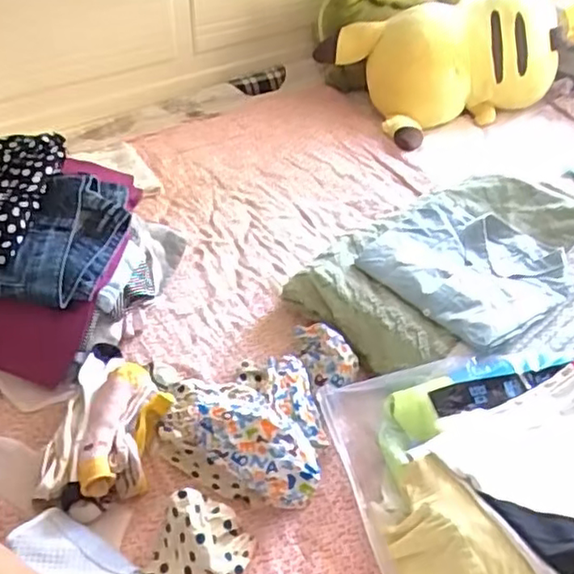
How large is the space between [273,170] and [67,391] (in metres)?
0.676

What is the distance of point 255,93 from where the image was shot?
168.5 cm

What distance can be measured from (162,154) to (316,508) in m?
0.868

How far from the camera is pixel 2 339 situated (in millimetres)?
873

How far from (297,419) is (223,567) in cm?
20.9

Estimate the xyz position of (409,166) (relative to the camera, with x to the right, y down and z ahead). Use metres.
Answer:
(0.273, -0.268, 1.408)

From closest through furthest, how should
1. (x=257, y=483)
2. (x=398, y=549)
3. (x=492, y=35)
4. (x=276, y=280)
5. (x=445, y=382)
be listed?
(x=398, y=549) → (x=257, y=483) → (x=445, y=382) → (x=276, y=280) → (x=492, y=35)

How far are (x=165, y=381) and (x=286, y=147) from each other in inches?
28.39

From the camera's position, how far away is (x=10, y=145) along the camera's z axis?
3.036ft

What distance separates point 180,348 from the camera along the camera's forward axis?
98.7 cm

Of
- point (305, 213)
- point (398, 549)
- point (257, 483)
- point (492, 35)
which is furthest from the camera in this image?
point (492, 35)

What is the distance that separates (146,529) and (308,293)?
0.425 meters

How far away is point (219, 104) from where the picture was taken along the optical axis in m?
1.576

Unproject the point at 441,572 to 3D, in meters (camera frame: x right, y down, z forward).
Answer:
(0.159, 0.295, 0.642)

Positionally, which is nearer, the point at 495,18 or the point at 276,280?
the point at 276,280

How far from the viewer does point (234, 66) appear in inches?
64.48

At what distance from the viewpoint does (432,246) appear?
1.038 metres

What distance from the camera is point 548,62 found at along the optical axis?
1.577 m

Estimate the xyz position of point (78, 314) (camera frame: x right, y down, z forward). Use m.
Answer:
(-0.283, 0.038, 0.862)

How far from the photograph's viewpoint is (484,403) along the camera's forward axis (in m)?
0.816

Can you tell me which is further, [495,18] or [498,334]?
[495,18]

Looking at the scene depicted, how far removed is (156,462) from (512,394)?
48.4 centimetres
